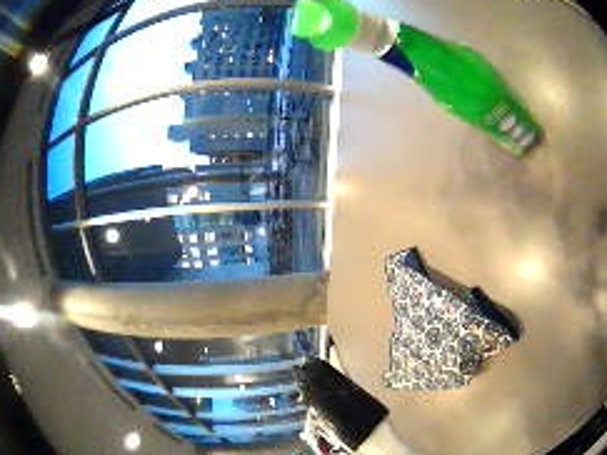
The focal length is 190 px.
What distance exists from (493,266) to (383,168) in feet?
1.14

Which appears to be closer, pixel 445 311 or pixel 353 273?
pixel 445 311

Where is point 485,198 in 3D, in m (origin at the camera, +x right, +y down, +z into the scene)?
(0.254, -0.047, 0.190)

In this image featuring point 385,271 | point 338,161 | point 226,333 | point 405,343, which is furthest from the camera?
point 226,333

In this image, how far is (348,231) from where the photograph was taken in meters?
0.68

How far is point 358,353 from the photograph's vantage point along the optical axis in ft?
1.98

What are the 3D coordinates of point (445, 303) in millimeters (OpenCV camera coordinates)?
(217, 117, 226)

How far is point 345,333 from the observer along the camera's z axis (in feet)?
2.37

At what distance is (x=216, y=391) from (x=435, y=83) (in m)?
4.67

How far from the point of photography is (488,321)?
0.15 metres

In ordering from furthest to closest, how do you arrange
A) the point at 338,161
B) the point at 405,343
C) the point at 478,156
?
the point at 338,161 > the point at 405,343 > the point at 478,156

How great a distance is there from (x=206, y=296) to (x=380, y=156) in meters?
1.83

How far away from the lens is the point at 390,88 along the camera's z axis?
1.275 feet

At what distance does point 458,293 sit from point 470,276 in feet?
0.11

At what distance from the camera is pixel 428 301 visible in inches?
10.22

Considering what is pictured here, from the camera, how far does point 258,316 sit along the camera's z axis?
164.2cm

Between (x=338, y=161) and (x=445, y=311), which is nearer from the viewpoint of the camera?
(x=445, y=311)

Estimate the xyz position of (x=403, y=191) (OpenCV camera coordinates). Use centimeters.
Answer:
(21.9, -8.4, 38.0)

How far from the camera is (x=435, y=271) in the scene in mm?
289

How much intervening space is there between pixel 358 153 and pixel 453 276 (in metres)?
0.47

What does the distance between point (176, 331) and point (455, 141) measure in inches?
90.07

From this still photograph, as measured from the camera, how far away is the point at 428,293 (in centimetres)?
26.3

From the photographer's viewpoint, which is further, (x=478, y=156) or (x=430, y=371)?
(x=430, y=371)
